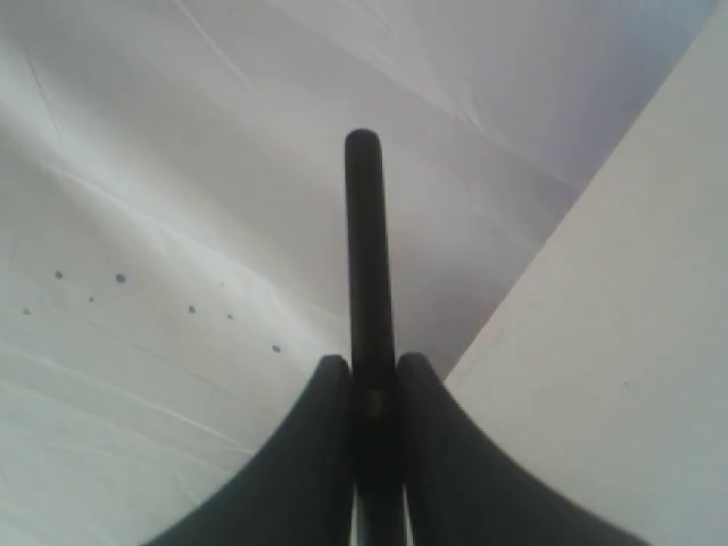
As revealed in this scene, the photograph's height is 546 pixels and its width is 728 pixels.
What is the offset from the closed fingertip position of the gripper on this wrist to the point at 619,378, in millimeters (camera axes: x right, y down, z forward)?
(153, 44, 221)

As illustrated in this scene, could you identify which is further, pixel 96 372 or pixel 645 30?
pixel 96 372

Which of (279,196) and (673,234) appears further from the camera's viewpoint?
(279,196)

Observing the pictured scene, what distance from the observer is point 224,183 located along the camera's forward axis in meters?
0.575

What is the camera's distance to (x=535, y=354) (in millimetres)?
434

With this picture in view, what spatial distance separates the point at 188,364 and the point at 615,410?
48.1 cm

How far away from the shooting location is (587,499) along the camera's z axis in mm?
317

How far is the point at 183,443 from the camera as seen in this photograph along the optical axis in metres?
0.689

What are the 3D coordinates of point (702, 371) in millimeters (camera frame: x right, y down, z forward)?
(175, 63, 292)

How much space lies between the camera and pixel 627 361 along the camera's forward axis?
34.3 centimetres

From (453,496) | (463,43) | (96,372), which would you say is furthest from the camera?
(96,372)

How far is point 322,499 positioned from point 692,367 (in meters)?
0.291

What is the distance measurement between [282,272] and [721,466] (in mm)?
439

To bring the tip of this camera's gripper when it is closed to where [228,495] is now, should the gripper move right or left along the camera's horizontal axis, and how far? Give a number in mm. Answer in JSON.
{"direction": "left", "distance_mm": 19}

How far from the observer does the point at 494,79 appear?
0.544m

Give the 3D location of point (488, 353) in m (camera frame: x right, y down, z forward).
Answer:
(0.111, 0.092, 0.498)

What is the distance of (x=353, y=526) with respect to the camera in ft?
0.348

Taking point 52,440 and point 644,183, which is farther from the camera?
point 52,440

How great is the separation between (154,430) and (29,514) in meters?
0.215

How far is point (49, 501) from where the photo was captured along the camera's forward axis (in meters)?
0.714

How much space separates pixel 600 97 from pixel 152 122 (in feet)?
1.438

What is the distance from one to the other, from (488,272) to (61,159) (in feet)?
1.494

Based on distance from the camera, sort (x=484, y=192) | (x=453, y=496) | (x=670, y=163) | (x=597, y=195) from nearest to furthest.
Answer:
(x=453, y=496), (x=670, y=163), (x=597, y=195), (x=484, y=192)

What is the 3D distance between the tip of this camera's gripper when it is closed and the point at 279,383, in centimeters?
56.7

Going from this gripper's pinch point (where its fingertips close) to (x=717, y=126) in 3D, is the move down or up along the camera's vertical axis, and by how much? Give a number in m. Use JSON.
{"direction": "up", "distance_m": 0.115}

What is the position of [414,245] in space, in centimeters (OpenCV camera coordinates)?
(5.5, -0.4, 59.6)

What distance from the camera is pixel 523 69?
21.34 inches
